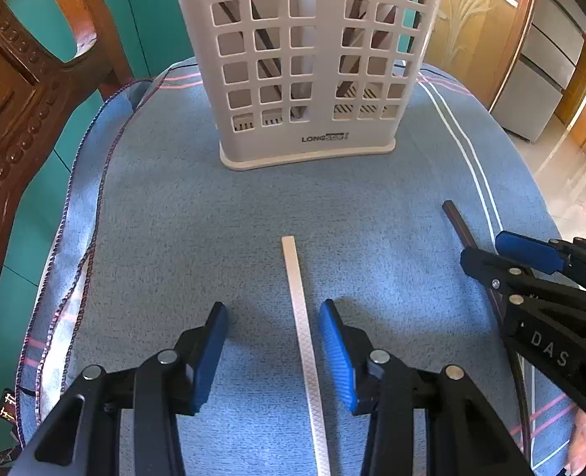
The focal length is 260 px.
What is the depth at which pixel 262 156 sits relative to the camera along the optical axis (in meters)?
0.17

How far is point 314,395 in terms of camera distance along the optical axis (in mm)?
104

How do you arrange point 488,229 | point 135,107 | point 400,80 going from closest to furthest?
point 400,80, point 488,229, point 135,107

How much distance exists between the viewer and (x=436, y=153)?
0.596 feet

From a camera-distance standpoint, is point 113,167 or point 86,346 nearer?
point 86,346

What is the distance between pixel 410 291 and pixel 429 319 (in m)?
0.02

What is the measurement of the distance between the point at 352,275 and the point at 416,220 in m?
0.06

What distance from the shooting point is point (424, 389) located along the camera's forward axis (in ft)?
0.21

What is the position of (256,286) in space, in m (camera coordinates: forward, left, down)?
(0.129, 0.018, 0.025)

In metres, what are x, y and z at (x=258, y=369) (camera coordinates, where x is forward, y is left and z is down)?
(0.109, 0.015, 0.061)

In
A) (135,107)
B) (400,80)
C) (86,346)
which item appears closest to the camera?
(86,346)

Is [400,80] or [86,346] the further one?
[400,80]

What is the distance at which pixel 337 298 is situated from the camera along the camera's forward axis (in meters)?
0.13

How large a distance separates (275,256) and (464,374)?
10.6 centimetres

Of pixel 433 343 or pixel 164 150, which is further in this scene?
pixel 164 150

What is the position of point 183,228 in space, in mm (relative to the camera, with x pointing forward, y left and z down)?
(141, 63, -6)

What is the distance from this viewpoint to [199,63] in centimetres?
10.4

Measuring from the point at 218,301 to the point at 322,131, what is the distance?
0.12 metres

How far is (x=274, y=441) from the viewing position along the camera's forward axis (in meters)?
0.09

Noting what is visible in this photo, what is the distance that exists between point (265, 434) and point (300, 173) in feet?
0.50

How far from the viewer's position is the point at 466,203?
0.16 metres

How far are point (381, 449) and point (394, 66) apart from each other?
183 millimetres

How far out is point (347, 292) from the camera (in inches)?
5.10
